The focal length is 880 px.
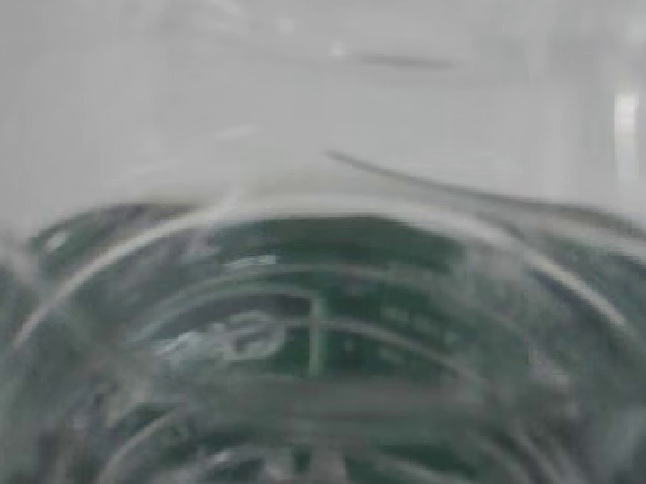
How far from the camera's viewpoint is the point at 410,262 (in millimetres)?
246

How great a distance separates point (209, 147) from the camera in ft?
0.970

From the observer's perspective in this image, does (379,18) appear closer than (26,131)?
No

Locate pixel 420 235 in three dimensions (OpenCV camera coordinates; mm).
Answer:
(28, -2, 258)

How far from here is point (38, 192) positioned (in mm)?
267

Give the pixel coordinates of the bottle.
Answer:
[349, 343]

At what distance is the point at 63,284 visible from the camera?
229mm

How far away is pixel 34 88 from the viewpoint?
0.321 m

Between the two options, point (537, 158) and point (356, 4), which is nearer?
point (537, 158)

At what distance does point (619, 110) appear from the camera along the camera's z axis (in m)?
0.340

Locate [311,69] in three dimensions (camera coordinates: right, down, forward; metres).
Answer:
(-0.005, -0.070, 0.352)

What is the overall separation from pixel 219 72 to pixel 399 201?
0.108 metres

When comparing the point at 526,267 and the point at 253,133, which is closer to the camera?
the point at 526,267

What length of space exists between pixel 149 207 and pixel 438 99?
0.132m

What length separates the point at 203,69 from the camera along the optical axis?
344 millimetres

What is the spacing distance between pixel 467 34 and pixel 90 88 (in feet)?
0.553

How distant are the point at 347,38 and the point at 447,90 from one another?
2.25 inches

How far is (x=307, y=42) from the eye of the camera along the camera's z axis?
14.58 inches
